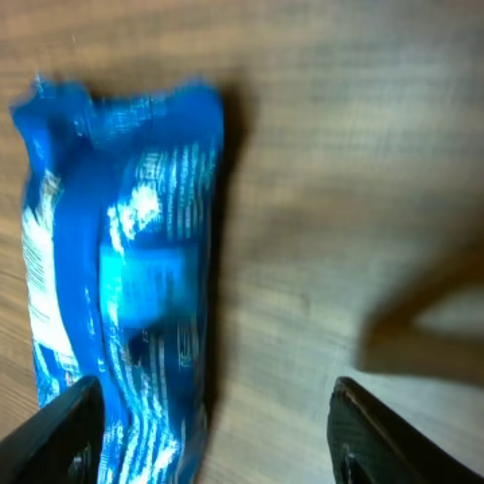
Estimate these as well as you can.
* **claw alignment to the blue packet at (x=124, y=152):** Left 1.9 cm, then up 4.9 cm
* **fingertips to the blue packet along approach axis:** 2.1 cm
